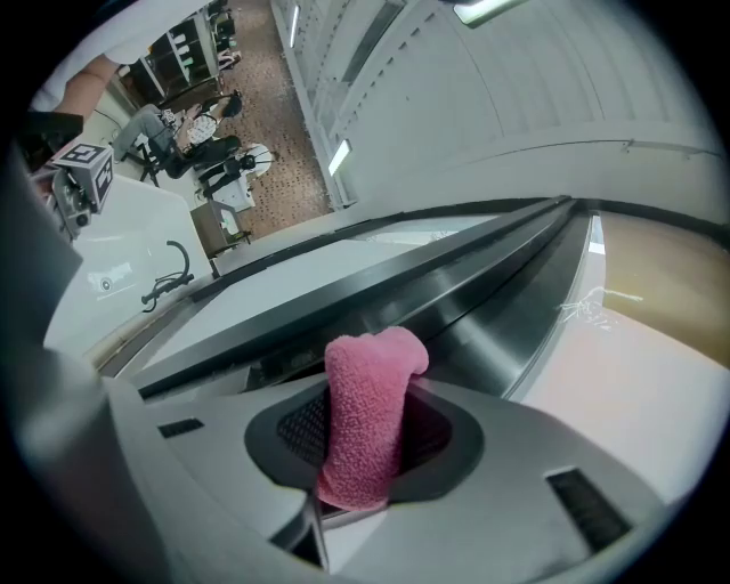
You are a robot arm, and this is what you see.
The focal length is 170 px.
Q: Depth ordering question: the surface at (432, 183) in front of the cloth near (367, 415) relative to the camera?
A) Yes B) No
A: B)
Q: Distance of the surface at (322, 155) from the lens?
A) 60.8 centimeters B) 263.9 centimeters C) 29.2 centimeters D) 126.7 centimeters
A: B)
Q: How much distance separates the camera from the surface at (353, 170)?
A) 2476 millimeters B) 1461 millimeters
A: A)
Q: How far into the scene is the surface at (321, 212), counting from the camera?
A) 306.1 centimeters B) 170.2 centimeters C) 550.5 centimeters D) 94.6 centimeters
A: A)
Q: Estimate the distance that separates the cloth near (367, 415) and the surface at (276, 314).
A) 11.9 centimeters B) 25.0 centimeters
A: A)
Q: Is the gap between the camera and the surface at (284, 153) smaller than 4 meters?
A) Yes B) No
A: A)
